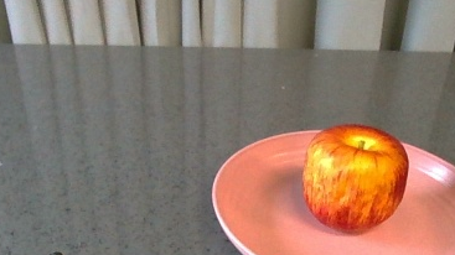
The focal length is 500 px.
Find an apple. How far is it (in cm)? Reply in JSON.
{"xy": [355, 172], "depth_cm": 30.8}
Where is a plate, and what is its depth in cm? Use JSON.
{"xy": [429, 250], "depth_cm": 32.8}
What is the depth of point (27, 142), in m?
0.460
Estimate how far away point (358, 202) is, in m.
0.312
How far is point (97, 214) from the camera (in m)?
0.366
